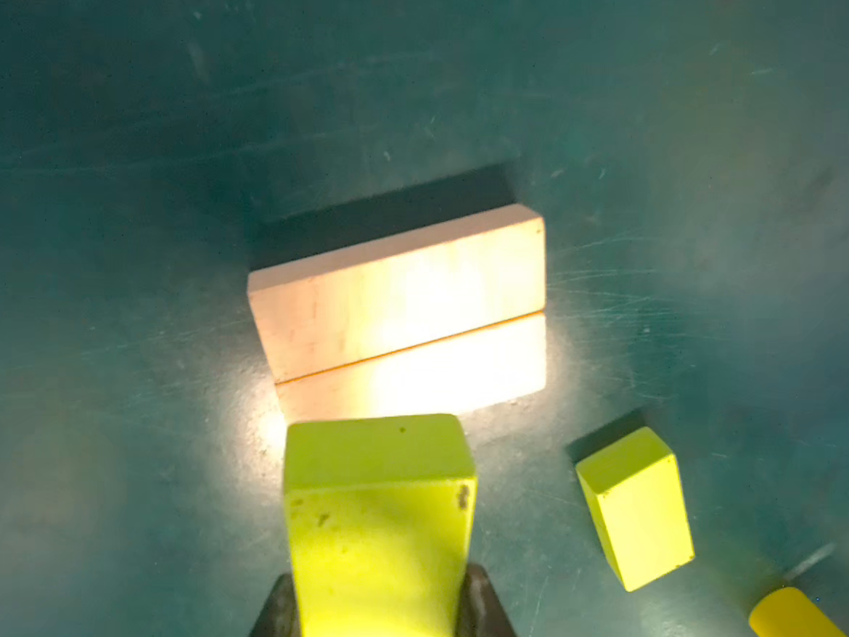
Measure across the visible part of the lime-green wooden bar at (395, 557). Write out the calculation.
Real size ~ 3.0 cm
Edge pixels: (292, 565), (468, 553)
Size in the image = sqrt((468 - 292)**2 + (565 - 553)**2) = 176 px
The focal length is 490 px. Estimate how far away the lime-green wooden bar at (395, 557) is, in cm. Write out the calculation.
Distance from the camera = focal length * real size / size in the image = 490 * 3.0 / 176 = 8.4 cm
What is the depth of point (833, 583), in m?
0.253
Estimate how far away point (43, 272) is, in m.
0.119
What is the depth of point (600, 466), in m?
0.176
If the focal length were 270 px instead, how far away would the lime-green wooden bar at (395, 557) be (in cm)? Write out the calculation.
Distance from the camera = focal length * real size / size in the image = 270 * 3.0 / 176 = 4.6 cm
